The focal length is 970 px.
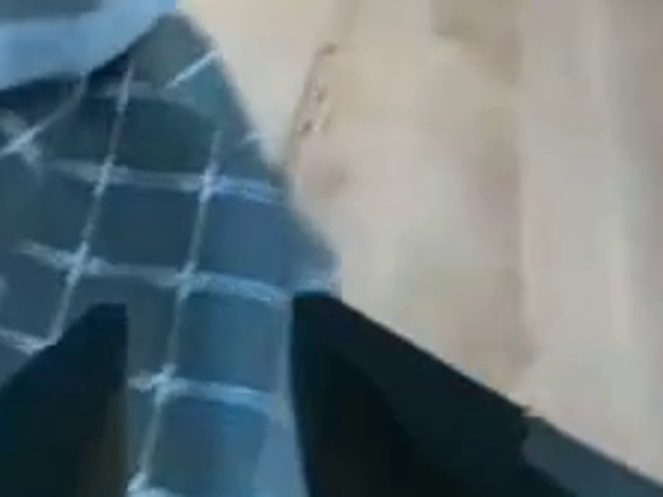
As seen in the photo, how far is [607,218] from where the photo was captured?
36.6 cm

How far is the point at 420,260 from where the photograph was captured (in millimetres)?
325

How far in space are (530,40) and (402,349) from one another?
0.342m

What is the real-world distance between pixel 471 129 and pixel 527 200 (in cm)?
3.4

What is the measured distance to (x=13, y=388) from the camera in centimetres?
7.8

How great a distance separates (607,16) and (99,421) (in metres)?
0.408

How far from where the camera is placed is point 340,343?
0.312 ft

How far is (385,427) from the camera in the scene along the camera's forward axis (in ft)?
0.268

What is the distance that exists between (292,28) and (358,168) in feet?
0.224

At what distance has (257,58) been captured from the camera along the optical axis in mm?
354

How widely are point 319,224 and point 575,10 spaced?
0.609 ft

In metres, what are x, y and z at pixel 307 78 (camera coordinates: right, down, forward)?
(-0.010, -0.062, 0.357)

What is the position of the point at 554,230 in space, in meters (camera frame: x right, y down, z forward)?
(0.074, -0.007, 0.354)

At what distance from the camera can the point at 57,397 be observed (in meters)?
0.076

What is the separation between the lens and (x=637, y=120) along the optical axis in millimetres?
405

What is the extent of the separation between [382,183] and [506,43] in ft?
0.348

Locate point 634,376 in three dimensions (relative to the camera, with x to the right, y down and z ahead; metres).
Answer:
(0.091, 0.039, 0.328)

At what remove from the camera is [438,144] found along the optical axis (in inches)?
14.17
